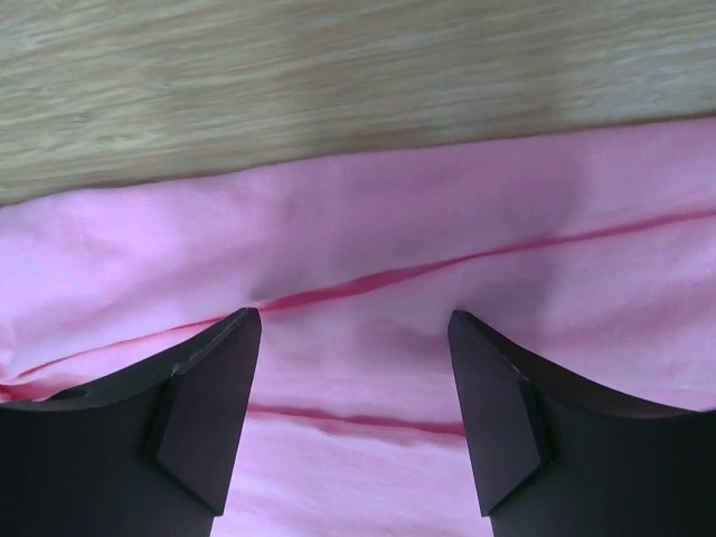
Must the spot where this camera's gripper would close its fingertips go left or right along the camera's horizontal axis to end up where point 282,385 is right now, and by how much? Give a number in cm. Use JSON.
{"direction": "left", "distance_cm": 3.0}

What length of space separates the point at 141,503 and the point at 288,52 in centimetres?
12.4

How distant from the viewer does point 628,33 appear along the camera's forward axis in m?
0.108

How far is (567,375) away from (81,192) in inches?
7.47

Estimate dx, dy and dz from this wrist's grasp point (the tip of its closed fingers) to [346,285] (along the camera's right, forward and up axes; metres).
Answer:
(-0.002, 0.010, 0.012)

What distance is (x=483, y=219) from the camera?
13.4 cm

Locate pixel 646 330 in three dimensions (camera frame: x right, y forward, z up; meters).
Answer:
(0.087, 0.132, -0.019)

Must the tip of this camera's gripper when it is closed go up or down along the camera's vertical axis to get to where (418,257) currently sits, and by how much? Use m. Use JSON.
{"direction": "up", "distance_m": 0.021}

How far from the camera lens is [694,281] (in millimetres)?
122

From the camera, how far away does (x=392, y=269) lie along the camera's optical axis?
0.151 metres

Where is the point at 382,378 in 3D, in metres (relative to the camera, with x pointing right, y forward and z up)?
(0.009, 0.169, -0.043)

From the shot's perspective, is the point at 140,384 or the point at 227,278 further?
the point at 227,278

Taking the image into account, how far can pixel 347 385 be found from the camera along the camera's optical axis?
0.575 ft

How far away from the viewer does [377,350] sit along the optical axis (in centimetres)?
16.4

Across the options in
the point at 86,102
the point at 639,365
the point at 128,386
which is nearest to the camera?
the point at 128,386

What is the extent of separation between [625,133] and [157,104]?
0.150 meters

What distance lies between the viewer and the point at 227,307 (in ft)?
0.587

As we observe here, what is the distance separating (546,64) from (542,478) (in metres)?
0.101

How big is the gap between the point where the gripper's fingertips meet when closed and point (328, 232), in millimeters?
31

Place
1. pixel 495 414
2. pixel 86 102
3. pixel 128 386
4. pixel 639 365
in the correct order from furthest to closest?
pixel 86 102 → pixel 639 365 → pixel 495 414 → pixel 128 386

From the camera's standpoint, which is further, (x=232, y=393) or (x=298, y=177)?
(x=298, y=177)

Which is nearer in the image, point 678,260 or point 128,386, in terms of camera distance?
point 128,386

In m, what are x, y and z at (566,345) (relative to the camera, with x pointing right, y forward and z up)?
(0.067, 0.142, -0.025)

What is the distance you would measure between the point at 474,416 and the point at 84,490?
0.297ft

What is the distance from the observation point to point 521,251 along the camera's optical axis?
0.136 metres

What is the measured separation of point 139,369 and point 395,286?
8.7cm

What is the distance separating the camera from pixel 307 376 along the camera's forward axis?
0.180 m
